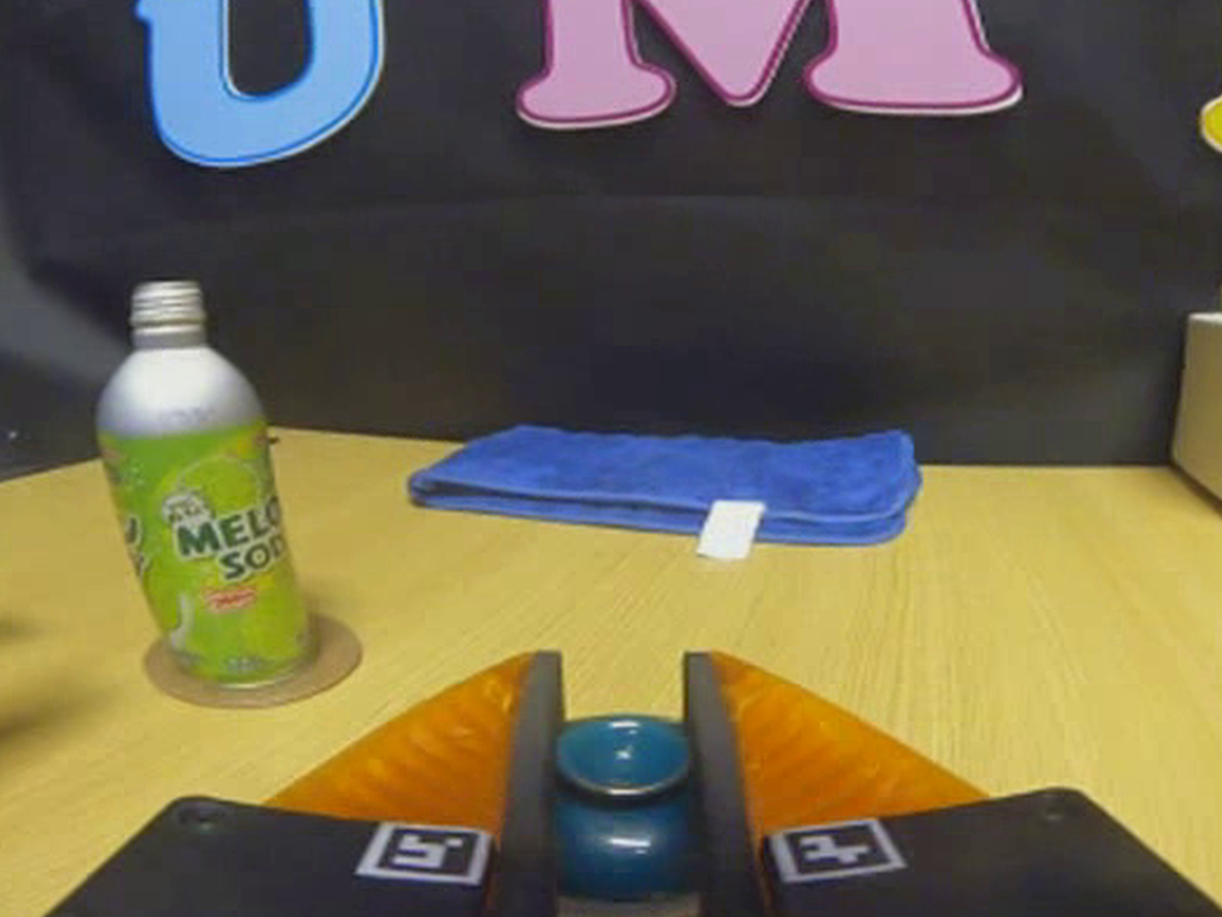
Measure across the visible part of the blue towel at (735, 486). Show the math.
True size ≈ 35.1 cm
Edge pixels: (410, 480), (917, 490)
Size in the image = √((917 - 410)² + (490 - 480)²) = 507 px
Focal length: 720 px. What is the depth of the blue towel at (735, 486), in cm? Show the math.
Distance from the camera = focal length · true size / size in the image = 720 · 35.1 / 507 = 49.8 cm
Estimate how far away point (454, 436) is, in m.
0.642
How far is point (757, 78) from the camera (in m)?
0.441
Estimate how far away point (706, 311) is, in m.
0.532
